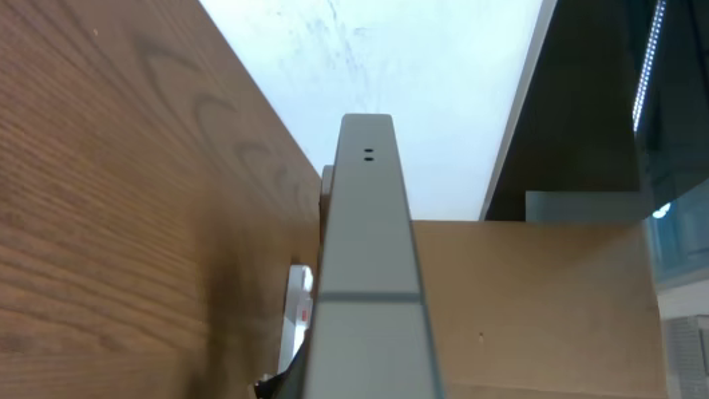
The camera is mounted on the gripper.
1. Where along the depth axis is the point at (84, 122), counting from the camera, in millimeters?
Approximately 325 mm.
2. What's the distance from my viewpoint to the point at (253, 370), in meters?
Approximately 0.625 m.
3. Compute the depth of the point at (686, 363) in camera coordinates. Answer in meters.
Approximately 2.784 m.
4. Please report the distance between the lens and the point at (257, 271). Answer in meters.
Approximately 0.637 m.
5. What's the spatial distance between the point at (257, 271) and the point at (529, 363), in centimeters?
Approximately 73.6 cm.
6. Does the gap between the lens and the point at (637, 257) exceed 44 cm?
Yep.
